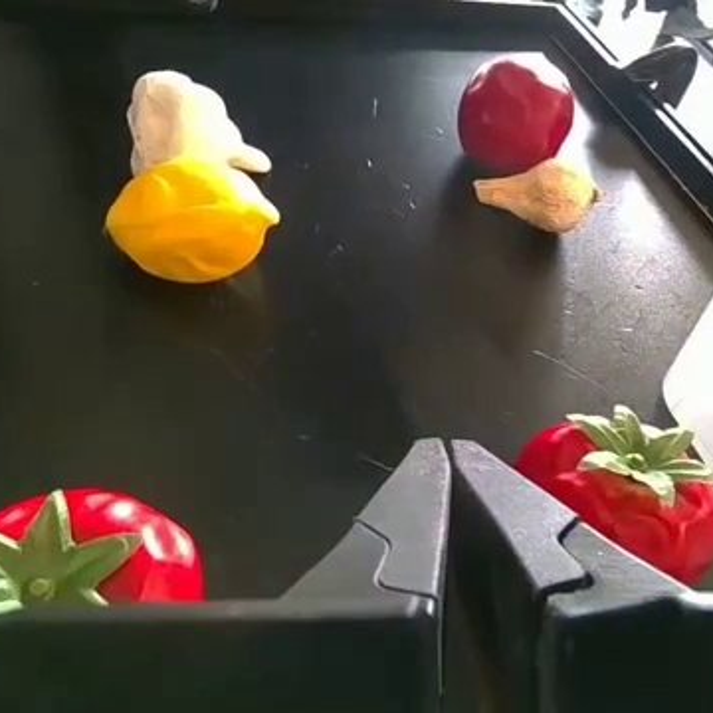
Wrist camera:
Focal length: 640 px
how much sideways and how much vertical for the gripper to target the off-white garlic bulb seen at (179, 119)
10.8 cm to the left / 5.5 cm up
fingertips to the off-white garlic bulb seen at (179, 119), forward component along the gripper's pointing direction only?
Roughly 21.0 cm
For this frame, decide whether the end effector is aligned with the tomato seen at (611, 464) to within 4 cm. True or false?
False
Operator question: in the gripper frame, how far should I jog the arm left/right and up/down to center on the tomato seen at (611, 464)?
5.5 cm to the right / 4.4 cm down
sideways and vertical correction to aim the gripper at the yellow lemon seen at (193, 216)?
9.4 cm to the left / 1.7 cm up
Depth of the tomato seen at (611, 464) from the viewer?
Roughly 19.6 cm
